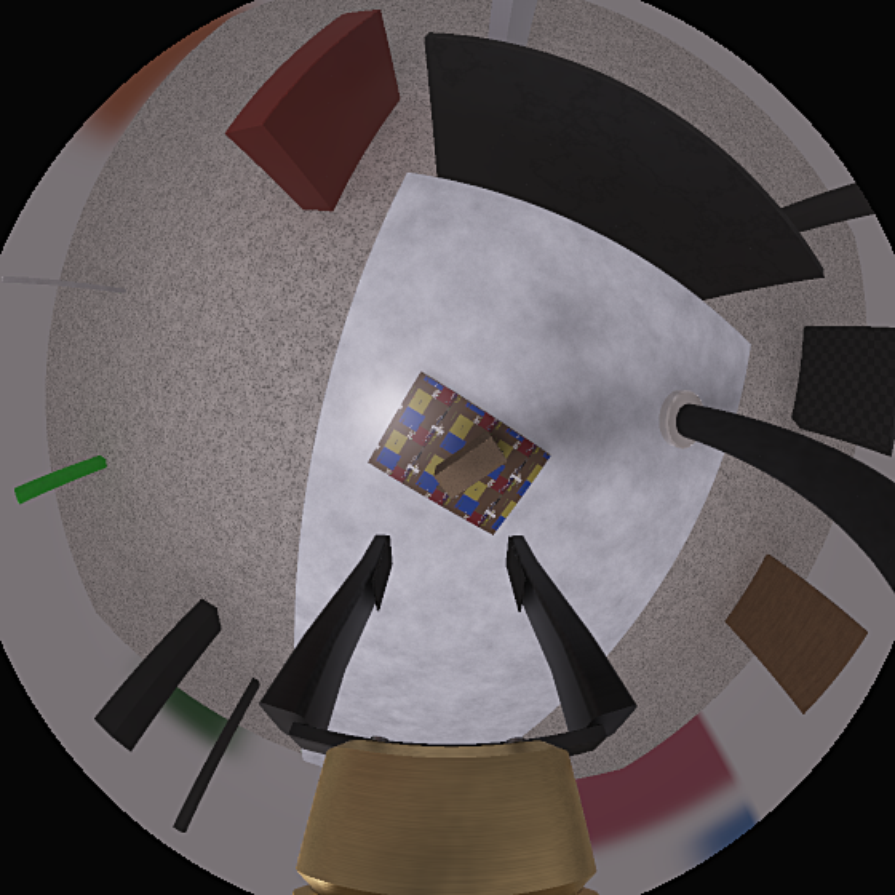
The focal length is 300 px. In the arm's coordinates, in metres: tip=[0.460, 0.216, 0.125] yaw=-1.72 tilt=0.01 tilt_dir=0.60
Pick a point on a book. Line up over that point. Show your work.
Book: at (445, 432)
Where the gripper would land: (450, 469)
Gap right in the picture ≈ -0.007 m
Gap up in the picture ≈ 0.034 m
Picture right, in the arm's axes = (cos(yaw), sin(yaw)) = (cos(-1.72), sin(-1.72)) = (-0.149, -0.989)
Picture up, in the arm's axes = (-sin(yaw), cos(yaw)) = (0.989, -0.149)
Move = gap right × picture right + gap up × picture up = -0.007 × (-0.149, -0.989) + 0.034 × (0.989, -0.149) = (0.035, 0.002) m
Goal = tip + move = (0.460, 0.216) + (0.035, 0.002) = (0.495, 0.218) m
Distance to move = √(0.035² + 0.002²) = 0.035 m
Lined up to begin with (within 0.02 m)? 0.035 ≥ 0.02, so no
